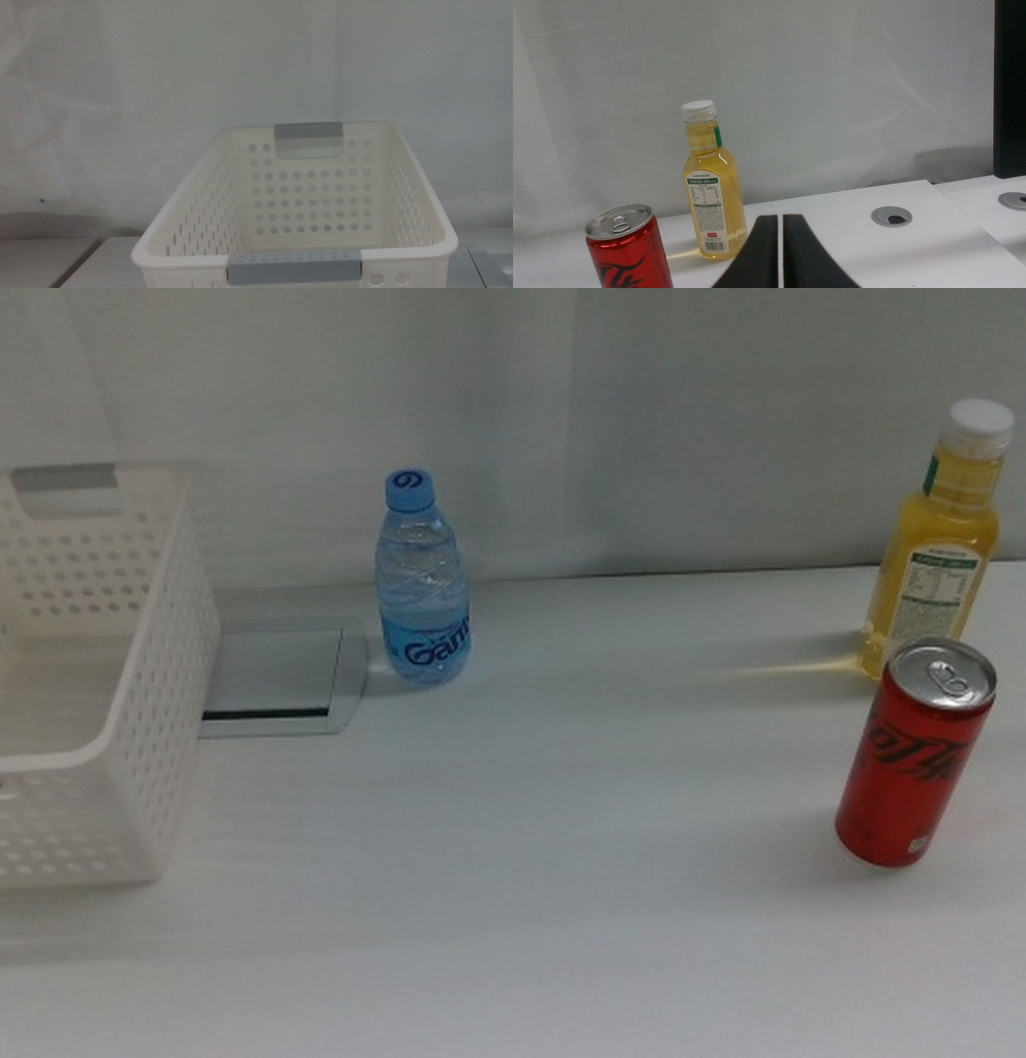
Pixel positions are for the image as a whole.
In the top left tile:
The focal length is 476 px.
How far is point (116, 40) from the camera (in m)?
0.520
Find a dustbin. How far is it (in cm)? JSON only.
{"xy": [429, 231], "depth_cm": 34.0}
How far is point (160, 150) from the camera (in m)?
0.574
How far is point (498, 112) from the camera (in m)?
0.529
